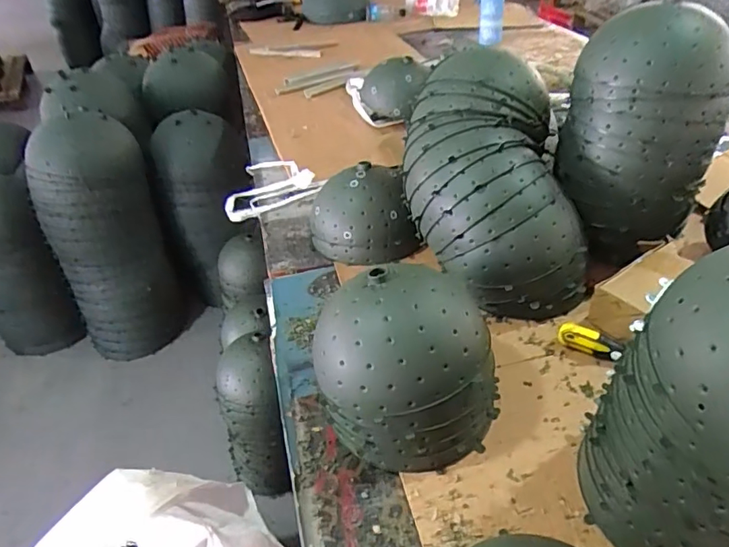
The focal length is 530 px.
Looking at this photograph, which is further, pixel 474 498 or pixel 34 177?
pixel 34 177

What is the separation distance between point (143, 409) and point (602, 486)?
5.530 ft

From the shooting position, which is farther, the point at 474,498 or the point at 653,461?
the point at 474,498

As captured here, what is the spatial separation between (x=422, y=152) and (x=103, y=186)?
1.203 metres

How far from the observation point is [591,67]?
28.70 inches

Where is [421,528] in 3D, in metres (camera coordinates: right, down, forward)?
(0.059, 0.264, 0.544)

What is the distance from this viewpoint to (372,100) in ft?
4.504

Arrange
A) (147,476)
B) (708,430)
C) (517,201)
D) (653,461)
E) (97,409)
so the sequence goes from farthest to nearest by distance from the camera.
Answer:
1. (97,409)
2. (147,476)
3. (517,201)
4. (653,461)
5. (708,430)

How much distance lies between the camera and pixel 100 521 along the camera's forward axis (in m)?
0.970

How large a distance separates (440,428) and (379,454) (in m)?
0.081

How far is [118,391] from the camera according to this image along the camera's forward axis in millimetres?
1845

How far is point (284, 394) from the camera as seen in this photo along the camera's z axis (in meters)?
0.699

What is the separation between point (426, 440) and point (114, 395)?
5.276 feet

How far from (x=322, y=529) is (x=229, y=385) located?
0.666 meters

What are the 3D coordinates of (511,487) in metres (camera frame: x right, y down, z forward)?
(0.160, 0.233, 0.572)

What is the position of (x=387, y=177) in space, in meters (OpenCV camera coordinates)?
(0.041, -0.168, 0.921)

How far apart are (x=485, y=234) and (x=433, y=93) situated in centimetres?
24.6

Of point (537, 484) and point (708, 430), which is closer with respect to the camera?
point (708, 430)

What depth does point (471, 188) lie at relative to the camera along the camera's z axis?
720mm

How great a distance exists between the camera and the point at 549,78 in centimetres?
147.7

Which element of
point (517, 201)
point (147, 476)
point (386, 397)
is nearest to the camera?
point (386, 397)

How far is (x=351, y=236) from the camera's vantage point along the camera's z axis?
89.0 centimetres

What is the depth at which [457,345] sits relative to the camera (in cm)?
54.6
